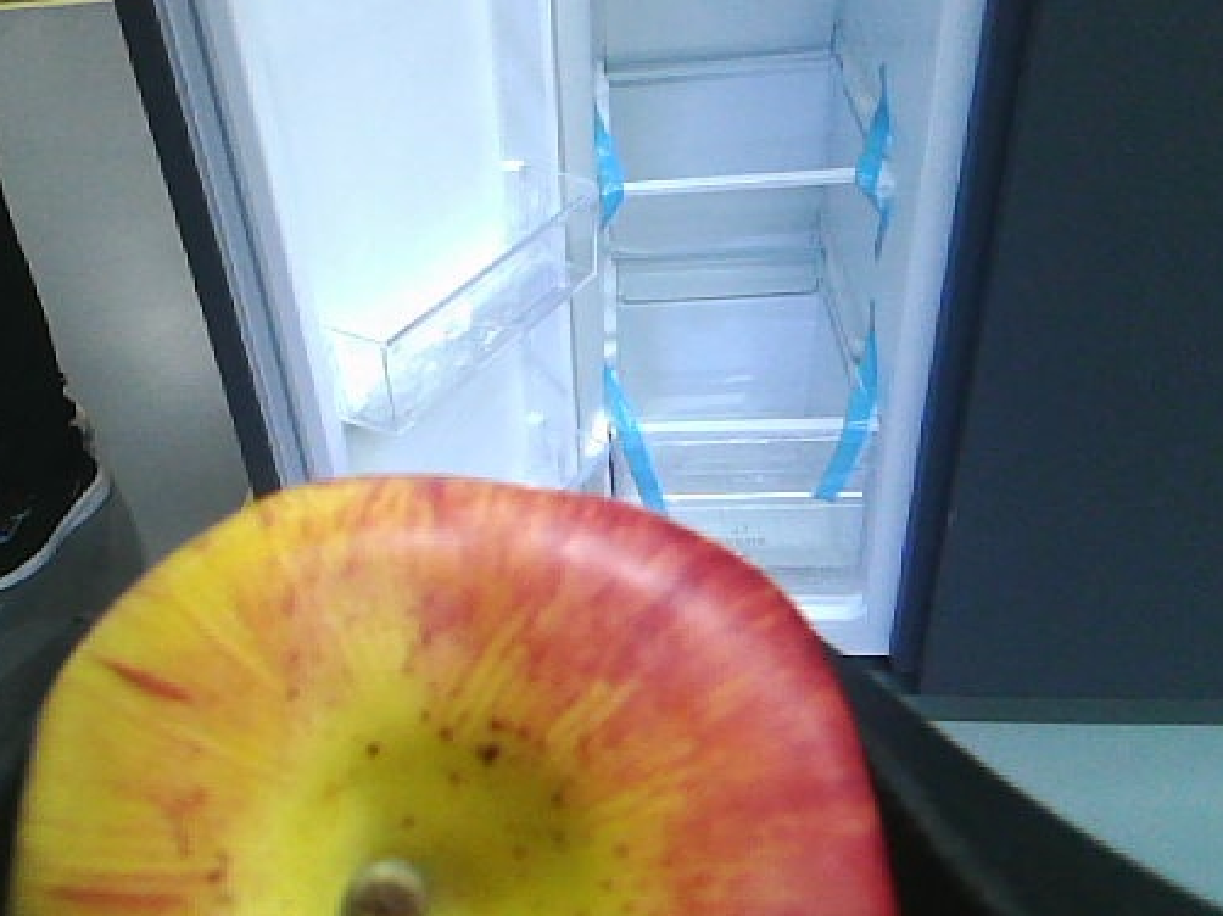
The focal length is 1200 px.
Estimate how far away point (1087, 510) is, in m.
1.223
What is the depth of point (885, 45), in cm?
124.7
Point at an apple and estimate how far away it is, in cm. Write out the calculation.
Position in the image: (454, 778)
Opposite edges: (32, 755), (861, 755)
Span in the image = 861 - 32 = 829 px
Actual span: about 5.9 cm
Depth = focal length * actual span / span in the image = 1200 * 5.9 / 829 = 8.5 cm
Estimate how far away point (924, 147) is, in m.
1.110
